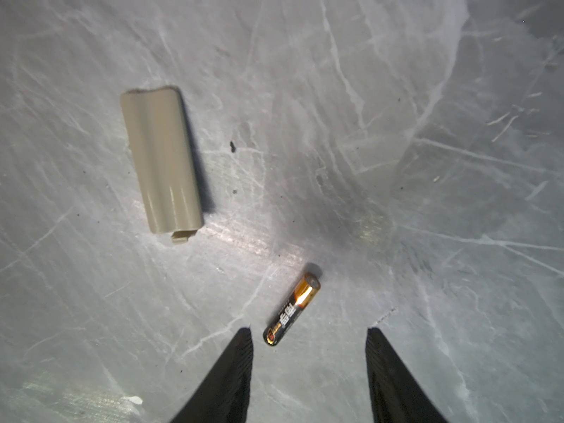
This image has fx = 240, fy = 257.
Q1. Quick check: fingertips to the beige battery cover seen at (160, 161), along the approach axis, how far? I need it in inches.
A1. 1.5 inches

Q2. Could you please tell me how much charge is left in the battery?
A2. I can't tell from the photo.

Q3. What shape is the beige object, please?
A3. Roughly rectangular and elongated.

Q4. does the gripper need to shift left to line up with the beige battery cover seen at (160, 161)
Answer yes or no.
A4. Yes

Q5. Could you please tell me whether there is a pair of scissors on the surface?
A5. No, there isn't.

